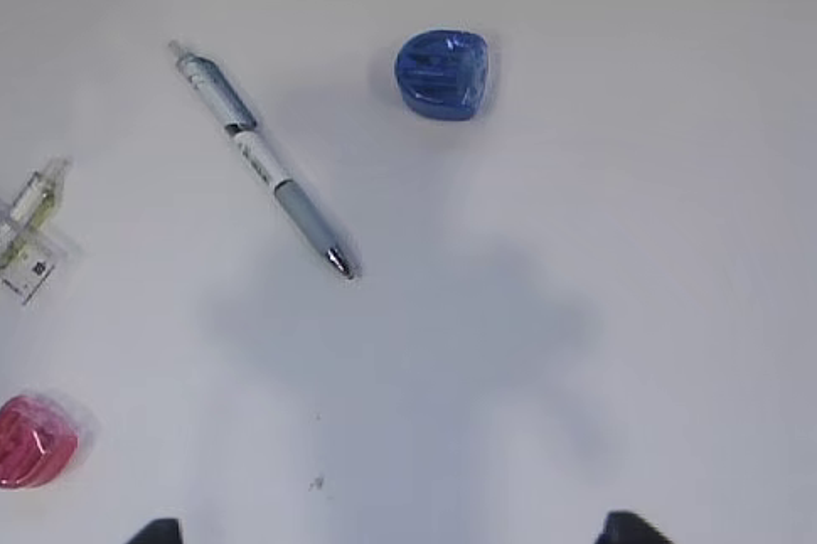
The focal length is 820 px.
Q: Does dragging the pink sharpener at (27, 442) rightward take it away from the middle of the image?
A: no
Q: If every pixel's x is replaced by image width minus x, does the blue sharpener at (440, 74) then sit to the left or right of the pink sharpener at (27, 442)?
A: left
Q: Ranked by vertical place in the image, with rank 1 nearest the top edge, which of the pink sharpener at (27, 442) or the blue sharpener at (440, 74) has the higher-numbered rank?
A: the pink sharpener
